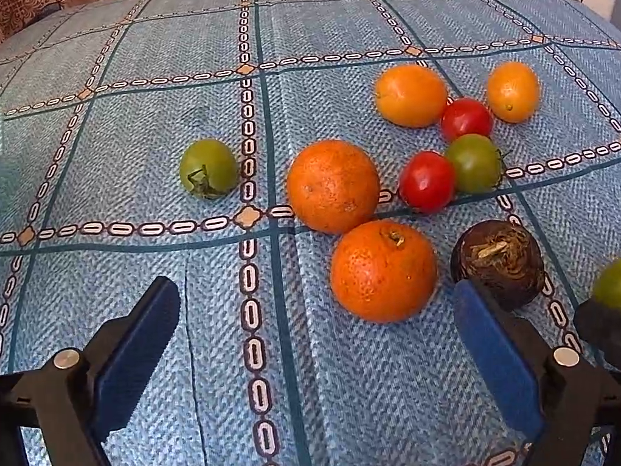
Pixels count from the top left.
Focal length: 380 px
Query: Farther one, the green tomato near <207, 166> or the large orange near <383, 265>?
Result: the green tomato
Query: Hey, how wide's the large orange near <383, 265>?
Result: approximately 3.8 centimeters
